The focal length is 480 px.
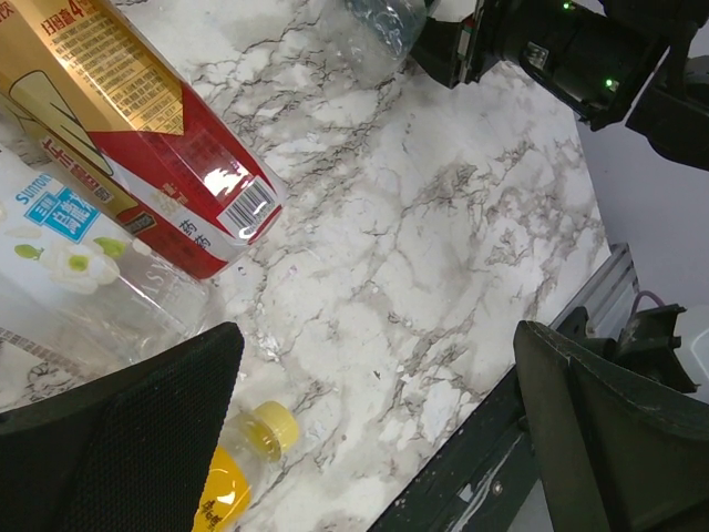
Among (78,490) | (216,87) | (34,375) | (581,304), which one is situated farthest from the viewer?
(581,304)

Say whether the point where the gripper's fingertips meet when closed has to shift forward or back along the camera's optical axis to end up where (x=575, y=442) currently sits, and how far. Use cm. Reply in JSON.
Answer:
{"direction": "back", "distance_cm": 5.2}

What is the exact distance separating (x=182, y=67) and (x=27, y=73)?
11.2 centimetres

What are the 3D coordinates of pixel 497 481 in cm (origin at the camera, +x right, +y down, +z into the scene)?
(13.8, 20.7, 44.6)

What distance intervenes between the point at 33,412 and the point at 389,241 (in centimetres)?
32.3

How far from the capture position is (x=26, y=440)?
68 millimetres

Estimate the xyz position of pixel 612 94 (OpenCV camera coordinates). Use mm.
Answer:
(183, -122, 325)

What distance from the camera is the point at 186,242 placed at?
229 millimetres

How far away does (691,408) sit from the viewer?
0.07 meters

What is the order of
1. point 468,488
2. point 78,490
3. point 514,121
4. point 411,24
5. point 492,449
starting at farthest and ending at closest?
point 514,121, point 492,449, point 468,488, point 411,24, point 78,490

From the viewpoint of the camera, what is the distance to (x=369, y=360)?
36.5 centimetres

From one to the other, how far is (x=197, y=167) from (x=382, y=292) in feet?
0.64

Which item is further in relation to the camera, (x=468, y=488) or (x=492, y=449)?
(x=492, y=449)

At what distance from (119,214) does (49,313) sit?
0.211 feet

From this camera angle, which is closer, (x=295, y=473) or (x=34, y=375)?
(x=34, y=375)

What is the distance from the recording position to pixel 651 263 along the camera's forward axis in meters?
0.72

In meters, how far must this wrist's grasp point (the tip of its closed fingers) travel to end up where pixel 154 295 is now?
0.11

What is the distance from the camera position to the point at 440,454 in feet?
1.33

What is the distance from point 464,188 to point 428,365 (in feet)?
0.59

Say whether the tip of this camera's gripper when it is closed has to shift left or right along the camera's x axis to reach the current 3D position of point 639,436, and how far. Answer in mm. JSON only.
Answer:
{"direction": "right", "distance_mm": 38}

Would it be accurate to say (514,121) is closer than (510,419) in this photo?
No

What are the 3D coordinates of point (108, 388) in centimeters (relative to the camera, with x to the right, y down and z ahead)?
(-4.7, 2.4, 9.6)

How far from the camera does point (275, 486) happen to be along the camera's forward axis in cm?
30.2

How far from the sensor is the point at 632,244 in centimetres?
73.2

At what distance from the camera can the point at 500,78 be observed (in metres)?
0.55

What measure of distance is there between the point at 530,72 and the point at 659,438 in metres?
0.36

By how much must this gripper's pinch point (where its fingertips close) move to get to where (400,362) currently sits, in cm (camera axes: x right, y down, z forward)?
(3.1, 5.8, 23.7)
